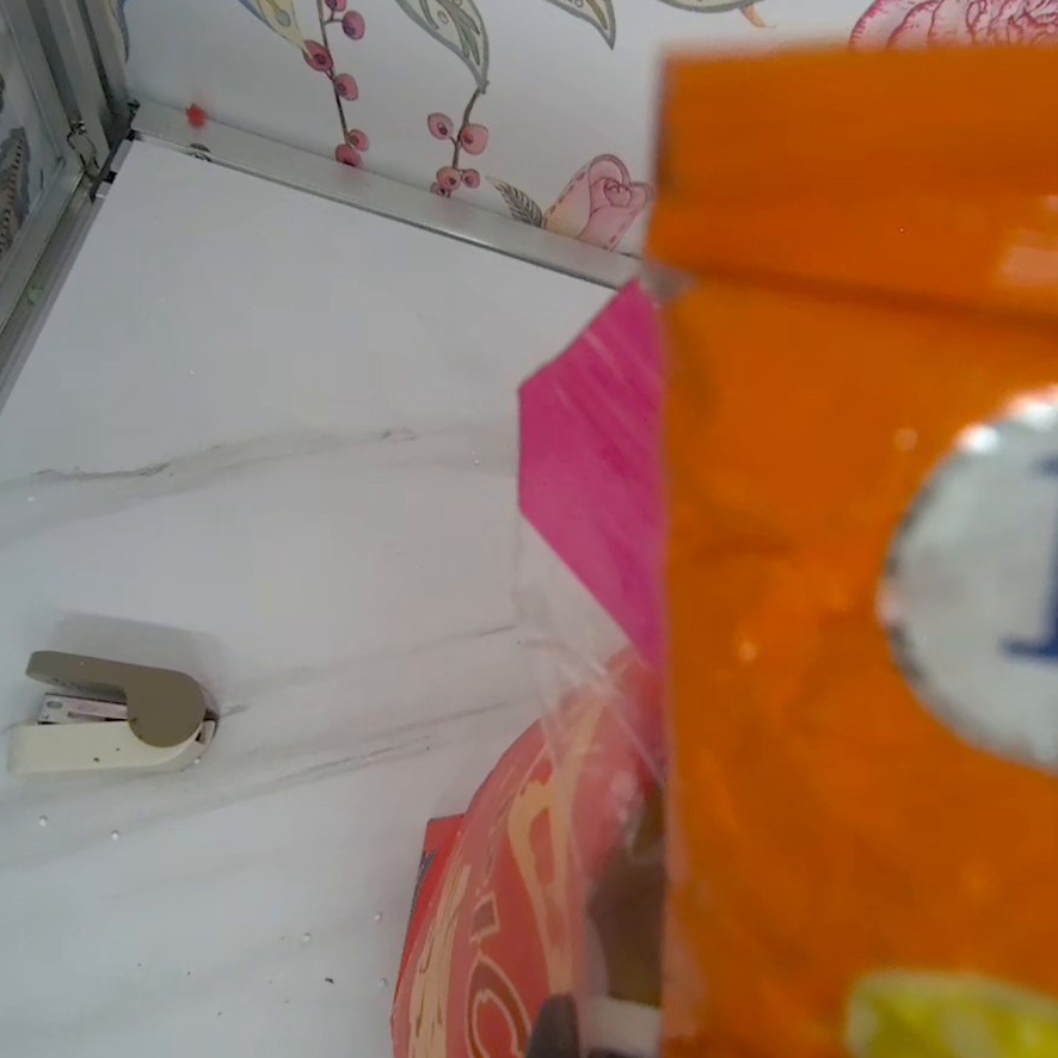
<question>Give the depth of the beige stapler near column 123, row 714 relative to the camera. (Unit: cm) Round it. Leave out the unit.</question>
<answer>29</answer>
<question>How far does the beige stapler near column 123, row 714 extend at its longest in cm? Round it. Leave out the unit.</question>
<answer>6</answer>
